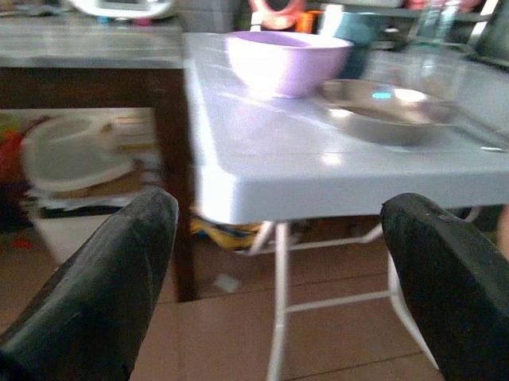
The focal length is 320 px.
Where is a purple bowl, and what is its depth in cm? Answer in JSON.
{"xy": [287, 60], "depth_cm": 34.1}
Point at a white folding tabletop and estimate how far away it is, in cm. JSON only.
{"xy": [262, 170], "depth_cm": 22.9}
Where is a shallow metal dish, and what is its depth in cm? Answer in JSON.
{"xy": [389, 107], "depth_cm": 36.4}
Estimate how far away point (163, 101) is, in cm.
60.9
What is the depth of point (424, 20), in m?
0.916
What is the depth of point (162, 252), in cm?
8.6
